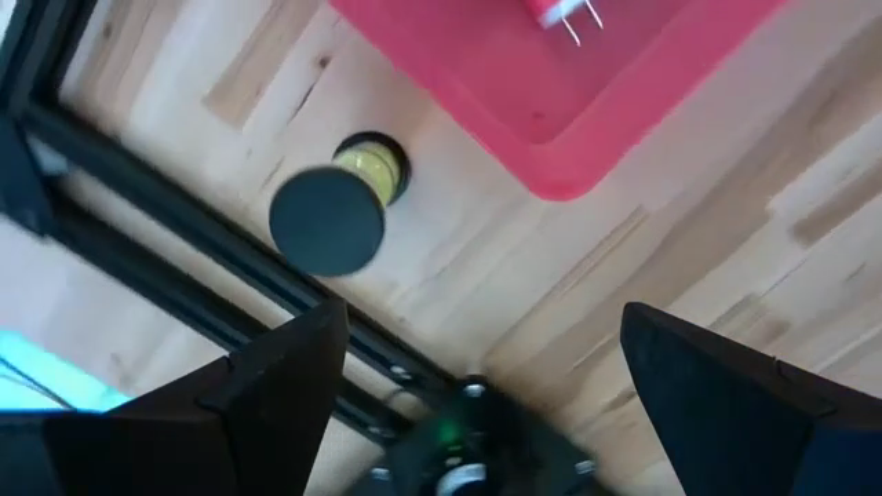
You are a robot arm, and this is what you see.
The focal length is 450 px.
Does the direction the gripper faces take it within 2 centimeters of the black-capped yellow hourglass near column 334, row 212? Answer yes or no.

No.

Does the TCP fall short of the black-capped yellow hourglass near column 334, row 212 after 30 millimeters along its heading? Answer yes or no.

Yes.

